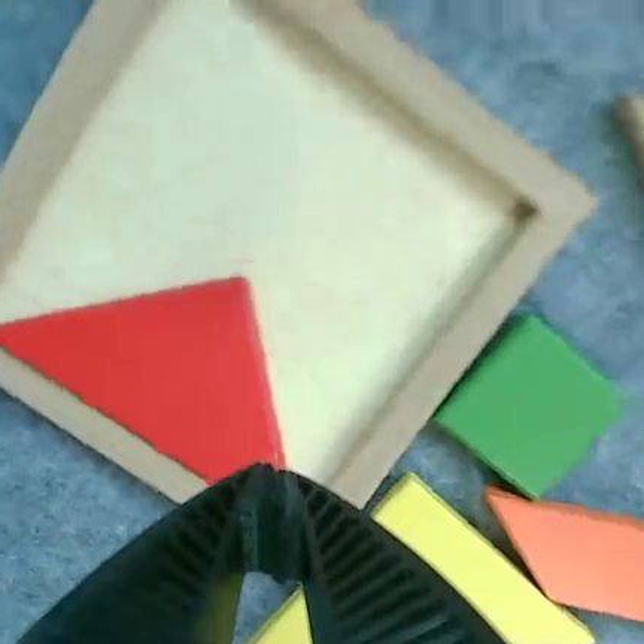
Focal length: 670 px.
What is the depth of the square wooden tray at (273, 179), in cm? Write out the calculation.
True size: about 11.8 cm
Edges: (37, 104), (455, 380)
Apparent size = sqrt((455 - 37)^2 + (380 - 104)^2) = 501 px
Distance = focal length * true size / apparent size = 670 * 11.8 / 501 = 15.8 cm
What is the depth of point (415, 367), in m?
0.168
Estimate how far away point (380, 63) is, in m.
0.152
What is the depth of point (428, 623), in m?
0.087
